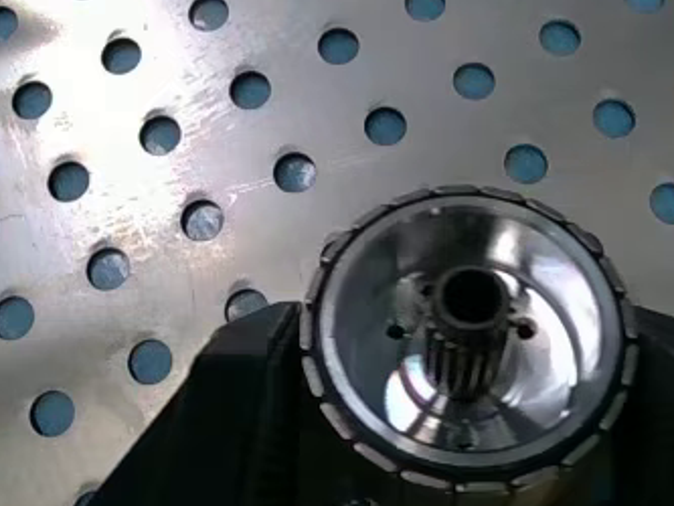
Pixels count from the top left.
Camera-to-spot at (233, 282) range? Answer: 11.6 cm
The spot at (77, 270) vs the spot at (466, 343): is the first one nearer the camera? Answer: no
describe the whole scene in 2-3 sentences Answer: A scuffed grey metal plate with rows of round holes fills the background, with a bluish surface showing through the holes. At the lower right is a polished, cup-shaped metal part with a notched rim and a ribbed hollow post in its centre. Dark black shapes, probably the gripper, flank it on both sides.
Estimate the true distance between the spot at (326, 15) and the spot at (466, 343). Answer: 6.8 cm
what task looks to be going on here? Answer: Gripping or handling a round metal part
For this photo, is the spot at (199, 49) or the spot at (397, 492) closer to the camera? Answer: the spot at (397, 492)
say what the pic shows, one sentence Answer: A shiny round metal part with a toothed rim and a splined hollow hub sits between dark gripper-like shapes, over a perforated metal sheet.
